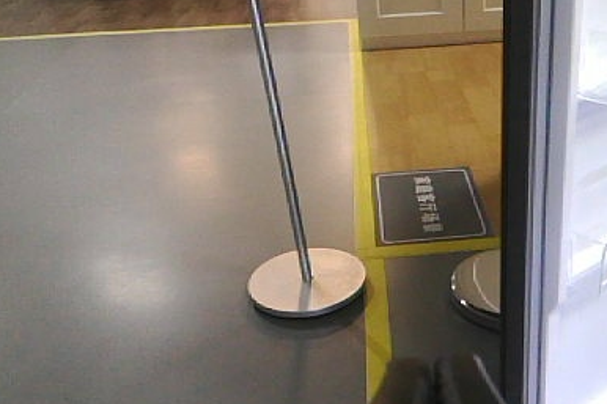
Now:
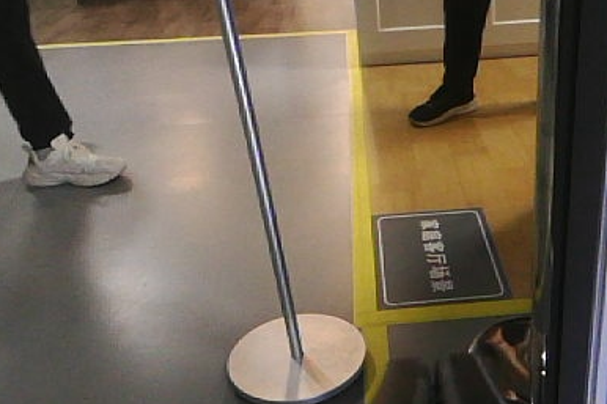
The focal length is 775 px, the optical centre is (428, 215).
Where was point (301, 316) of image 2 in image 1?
[310, 249]
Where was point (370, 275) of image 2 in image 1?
[369, 220]
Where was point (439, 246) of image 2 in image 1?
[430, 197]
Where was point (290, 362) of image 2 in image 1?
[301, 283]
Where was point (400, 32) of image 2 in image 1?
[398, 19]
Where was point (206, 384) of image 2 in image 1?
[230, 300]
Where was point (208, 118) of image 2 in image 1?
[222, 95]
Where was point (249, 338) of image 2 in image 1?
[266, 266]
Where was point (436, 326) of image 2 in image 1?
[426, 258]
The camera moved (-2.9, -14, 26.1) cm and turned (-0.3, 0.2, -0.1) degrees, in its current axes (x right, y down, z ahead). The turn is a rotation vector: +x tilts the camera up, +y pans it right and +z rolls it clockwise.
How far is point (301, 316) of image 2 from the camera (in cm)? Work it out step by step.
Match in image 1: (310, 249)
Lens distortion: small
Corrected for the turn = (310, 249) rotated by (0.3, -0.2, 0.1) degrees = (307, 245)
Disparity in y = 245 - 316 = -71 px
Pixels from centre = 245 - 215 = 30 px
Depth = (focal length * move down - pixels from centre * move ahead) / disparity = (775 * (-14) - 30 * 26.1) / (-71) = (-10850 - 783) / (-71) = -11633 / (-71) = 163.8 cm
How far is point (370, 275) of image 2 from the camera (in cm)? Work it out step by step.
Match in image 1: (369, 220)
Lens distortion: small
Corrected for the turn = (369, 220) rotated by (0.3, -0.2, 0.1) degrees = (366, 216)
Disparity in y = 216 - 275 = -59 px
Pixels from centre = 216 - 215 = 1 px
Depth = (focal length * move down - pixels from centre * move ahead) / disparity = (775 * (-14) - 1 * 26.1) / (-59) = (-10850 - 26.1) / (-59) = -10876.1 / (-59) = 184.3 cm
